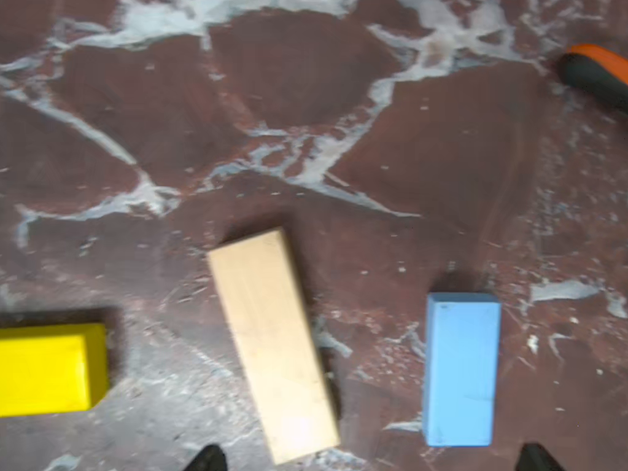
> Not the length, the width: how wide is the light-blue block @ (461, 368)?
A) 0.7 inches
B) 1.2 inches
B)
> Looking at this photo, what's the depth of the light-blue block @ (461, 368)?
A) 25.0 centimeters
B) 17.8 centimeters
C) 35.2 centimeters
B)
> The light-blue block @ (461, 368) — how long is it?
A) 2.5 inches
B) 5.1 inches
A)
